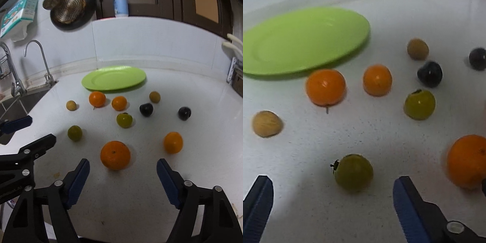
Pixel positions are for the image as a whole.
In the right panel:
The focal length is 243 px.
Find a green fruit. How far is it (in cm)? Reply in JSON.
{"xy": [354, 172], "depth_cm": 16.4}
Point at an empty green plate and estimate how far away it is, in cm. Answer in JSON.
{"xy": [300, 40], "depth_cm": 36.5}
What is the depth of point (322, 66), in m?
0.31
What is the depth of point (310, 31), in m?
0.39
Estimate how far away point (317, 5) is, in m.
0.47
